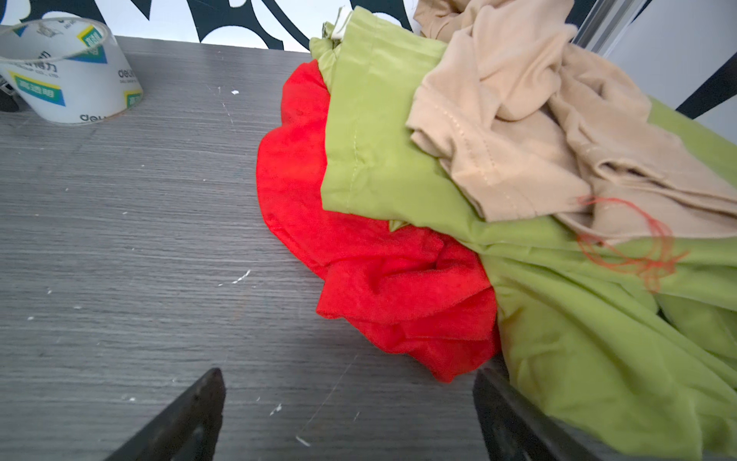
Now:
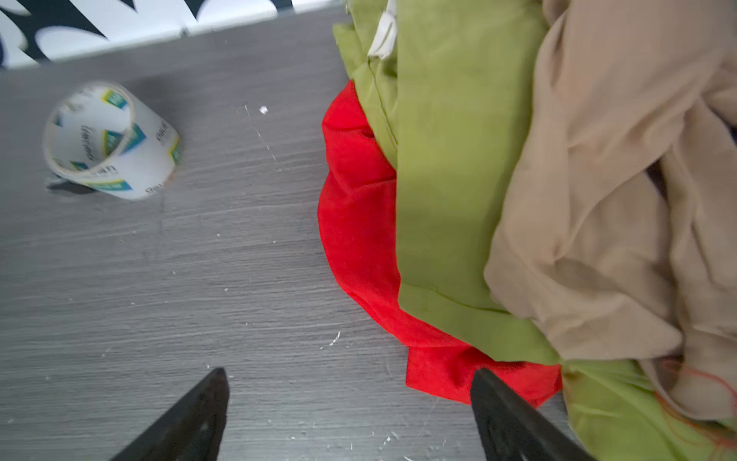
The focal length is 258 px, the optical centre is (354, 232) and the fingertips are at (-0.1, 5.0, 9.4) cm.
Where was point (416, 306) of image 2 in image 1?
[339, 185]
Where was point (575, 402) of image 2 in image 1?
[514, 345]
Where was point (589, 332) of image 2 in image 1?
[509, 187]
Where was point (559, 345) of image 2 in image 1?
[481, 196]
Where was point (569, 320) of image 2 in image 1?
[489, 178]
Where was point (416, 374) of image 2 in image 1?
[330, 295]
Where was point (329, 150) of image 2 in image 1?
[285, 96]
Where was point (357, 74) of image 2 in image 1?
[321, 57]
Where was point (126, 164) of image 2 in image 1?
[71, 73]
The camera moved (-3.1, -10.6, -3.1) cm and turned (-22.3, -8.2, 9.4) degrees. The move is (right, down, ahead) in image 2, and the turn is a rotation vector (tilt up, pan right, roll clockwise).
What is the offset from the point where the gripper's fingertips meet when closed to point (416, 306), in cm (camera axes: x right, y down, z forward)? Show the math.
In image 1: (339, 185)
Lens distortion: small
With the camera's turn undone = (339, 185) rotated by (22.3, 8.2, -9.4) degrees = (359, 68)
Shift in y = 68 − 306 = -238 px
Pixels from centre = 68 − 232 = -164 px
Depth = (focal length × move down − pixels from centre × move ahead) / shift = (258 × (-10.6) − (-164) × (-3.1)) / (-238) = (-2734.8 − 508.4) / (-238) = -3243.2 / (-238) = 13.6 cm
Right of the camera ≈ 3.3 cm
Down from the camera ≈ 3.7 cm
From the fingertips = (right, down, depth) − fingertips = (3.3, 3.7, 13.6) − (-0.1, 5.0, 9.4) = (3.4, -1.3, 4.2) cm
Between the fingers? no
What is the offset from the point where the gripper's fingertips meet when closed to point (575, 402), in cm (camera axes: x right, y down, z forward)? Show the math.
In image 1: (514, 345)
Lens distortion: small
With the camera's turn undone = (514, 345) rotated by (22.3, 8.2, -9.4) degrees = (565, 213)
Shift in y = 213 − 402 = -189 px
Pixels from centre = 213 − 232 = -19 px
Depth = (focal length × move down − pixels from centre × move ahead) / shift = (258 × (-10.6) − (-19) × (-3.1)) / (-189) = (-2734.8 − 58.9) / (-189) = -2793.7 / (-189) = 14.8 cm
Right of the camera ≈ 12.8 cm
Down from the camera ≈ 9.2 cm
From the fingertips = (right, down, depth) − fingertips = (12.8, 9.2, 14.8) − (-0.1, 5.0, 9.4) = (12.9, 4.2, 5.4) cm
Between the fingers? no
